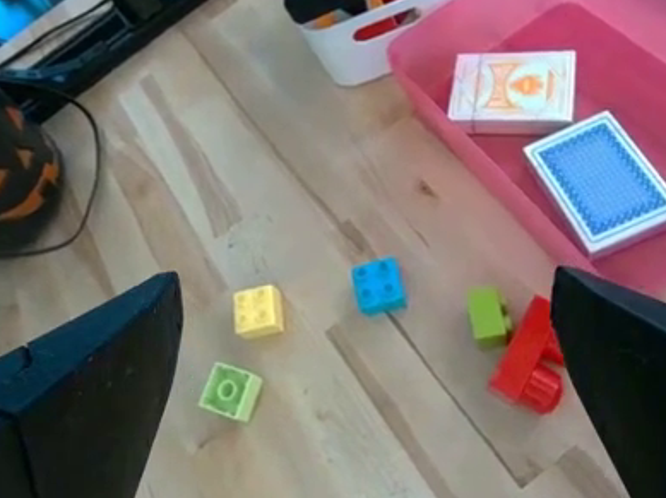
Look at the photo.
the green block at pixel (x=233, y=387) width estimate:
4 cm
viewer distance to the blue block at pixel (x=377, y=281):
39 cm
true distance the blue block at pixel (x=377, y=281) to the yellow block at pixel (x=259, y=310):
9 cm
